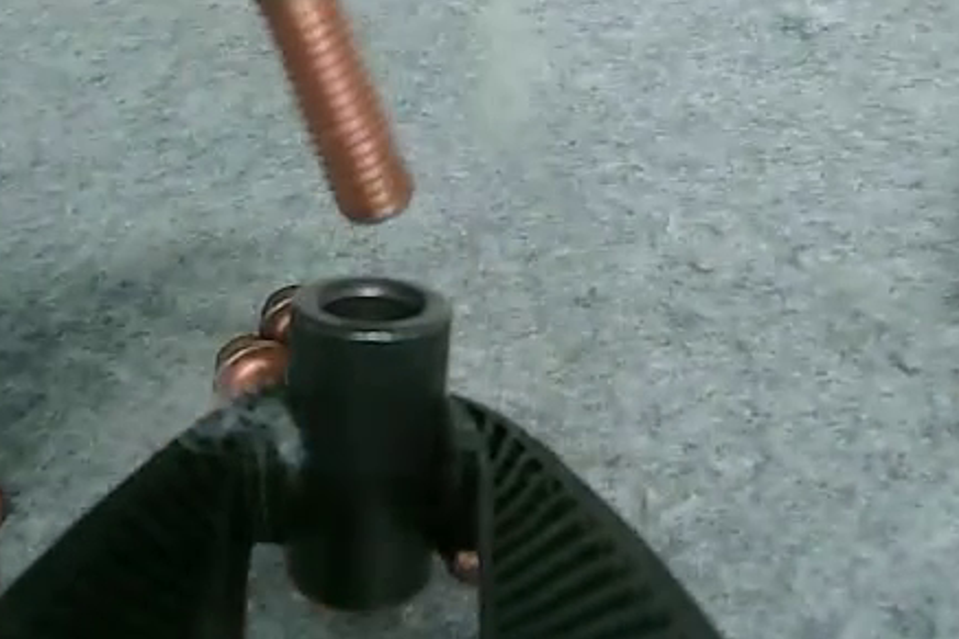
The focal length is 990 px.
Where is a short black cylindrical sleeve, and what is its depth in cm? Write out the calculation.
Position in the image: (369, 411)
Opposite edges: (364, 609), (369, 278)
Span in pixels = sqrt((369 - 364)^2 + (609 - 278)^2) = 331 px
Real span ≈ 3.8 cm
Depth = focal length * real span / span in pixels = 990 * 3.8 / 331 = 11.4 cm
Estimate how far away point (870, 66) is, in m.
0.34
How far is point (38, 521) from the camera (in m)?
0.22
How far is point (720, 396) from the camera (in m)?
0.23
